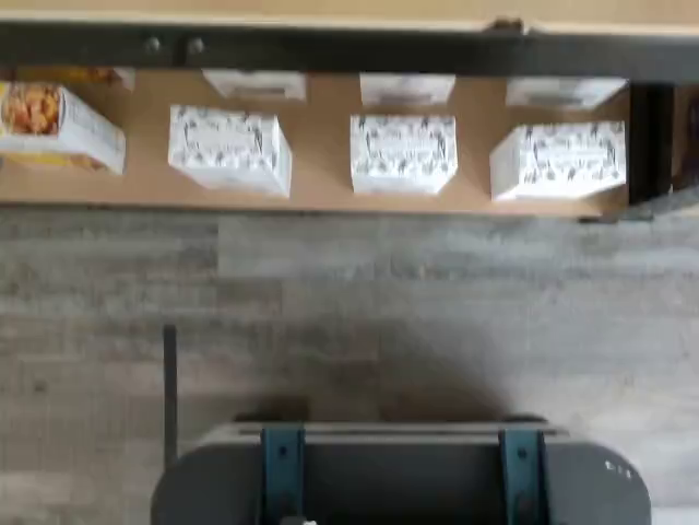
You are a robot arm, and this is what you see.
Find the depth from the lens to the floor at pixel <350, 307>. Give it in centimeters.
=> 99 cm
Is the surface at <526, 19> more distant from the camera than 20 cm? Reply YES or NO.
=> YES
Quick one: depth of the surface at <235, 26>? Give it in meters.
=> 0.30 m
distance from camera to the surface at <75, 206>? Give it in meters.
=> 1.00 m
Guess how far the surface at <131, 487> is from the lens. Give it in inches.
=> 39 in
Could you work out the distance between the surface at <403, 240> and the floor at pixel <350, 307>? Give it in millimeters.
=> 130 mm
